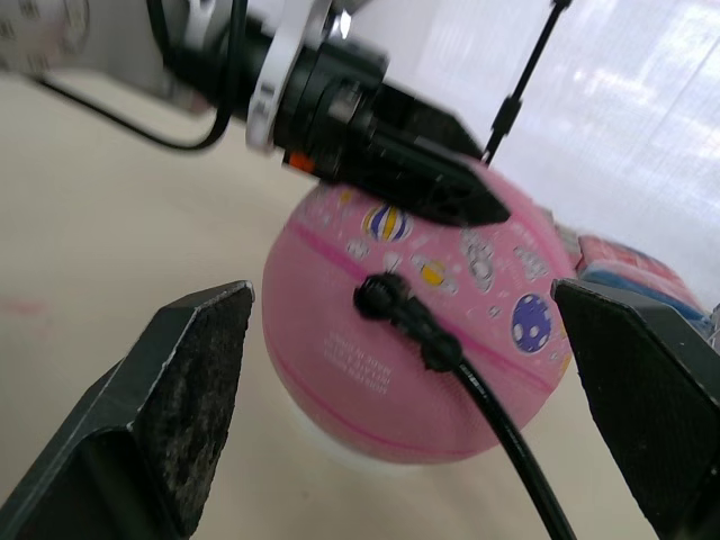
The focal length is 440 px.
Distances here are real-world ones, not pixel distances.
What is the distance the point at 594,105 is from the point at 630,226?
20.3 centimetres

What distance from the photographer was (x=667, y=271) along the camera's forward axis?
1.998 feet

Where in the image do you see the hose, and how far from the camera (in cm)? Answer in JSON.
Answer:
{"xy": [473, 377], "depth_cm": 15.8}

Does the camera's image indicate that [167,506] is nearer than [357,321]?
Yes

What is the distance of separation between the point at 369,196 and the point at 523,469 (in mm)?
119

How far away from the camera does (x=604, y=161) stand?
0.699m

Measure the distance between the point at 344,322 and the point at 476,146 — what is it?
11.1cm

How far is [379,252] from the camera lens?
0.180 meters

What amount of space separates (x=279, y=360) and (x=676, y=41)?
0.753 m

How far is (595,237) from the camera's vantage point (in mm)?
681

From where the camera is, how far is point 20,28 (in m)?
0.156

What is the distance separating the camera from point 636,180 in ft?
2.234

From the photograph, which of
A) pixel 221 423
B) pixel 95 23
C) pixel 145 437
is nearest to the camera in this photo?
pixel 145 437

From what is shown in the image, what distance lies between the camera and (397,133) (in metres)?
0.171

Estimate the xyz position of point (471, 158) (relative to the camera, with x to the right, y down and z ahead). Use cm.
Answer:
(5.6, -5.4, 21.8)

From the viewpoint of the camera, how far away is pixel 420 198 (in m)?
0.177

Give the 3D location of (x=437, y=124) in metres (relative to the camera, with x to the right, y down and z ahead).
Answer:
(0.038, -0.070, 0.215)

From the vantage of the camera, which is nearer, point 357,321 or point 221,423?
point 221,423
